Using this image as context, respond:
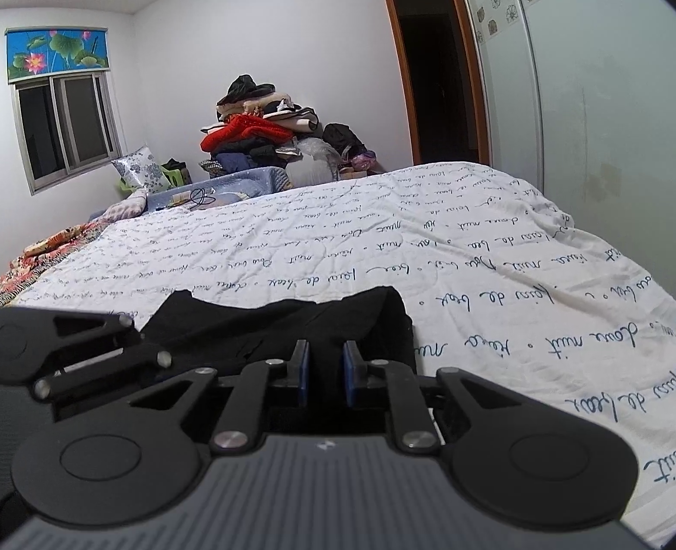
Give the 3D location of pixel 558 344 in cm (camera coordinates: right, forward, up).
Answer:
(17.3, 20.6, -5.5)

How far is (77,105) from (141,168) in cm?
99.6

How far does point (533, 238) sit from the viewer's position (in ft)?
1.13

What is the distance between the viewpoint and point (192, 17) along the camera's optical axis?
7.206 ft

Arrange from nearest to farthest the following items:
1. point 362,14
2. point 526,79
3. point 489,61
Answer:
point 526,79 < point 489,61 < point 362,14

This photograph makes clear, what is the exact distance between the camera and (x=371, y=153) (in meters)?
2.57

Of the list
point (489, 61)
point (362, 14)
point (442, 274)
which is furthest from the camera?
point (362, 14)

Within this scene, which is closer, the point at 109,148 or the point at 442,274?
the point at 442,274

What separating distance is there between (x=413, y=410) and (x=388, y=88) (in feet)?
9.74

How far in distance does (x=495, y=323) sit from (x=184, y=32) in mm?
3606

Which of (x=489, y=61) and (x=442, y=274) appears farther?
(x=489, y=61)

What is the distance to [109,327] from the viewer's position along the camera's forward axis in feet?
0.41

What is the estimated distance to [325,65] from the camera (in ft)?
7.94

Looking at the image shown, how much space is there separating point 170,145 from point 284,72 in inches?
55.66

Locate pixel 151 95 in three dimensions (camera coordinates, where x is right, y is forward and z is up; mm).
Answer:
(-1966, 2598, 1900)

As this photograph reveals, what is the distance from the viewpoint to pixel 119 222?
40.99 inches

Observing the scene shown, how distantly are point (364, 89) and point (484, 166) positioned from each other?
2261 millimetres

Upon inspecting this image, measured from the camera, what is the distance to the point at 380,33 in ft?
7.32

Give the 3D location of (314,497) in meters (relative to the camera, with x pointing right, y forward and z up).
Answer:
(-0.004, 0.046, -0.038)

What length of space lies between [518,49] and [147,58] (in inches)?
135.31

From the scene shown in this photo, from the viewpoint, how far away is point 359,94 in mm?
2528

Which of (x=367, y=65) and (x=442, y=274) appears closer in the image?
(x=442, y=274)

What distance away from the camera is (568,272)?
0.887ft
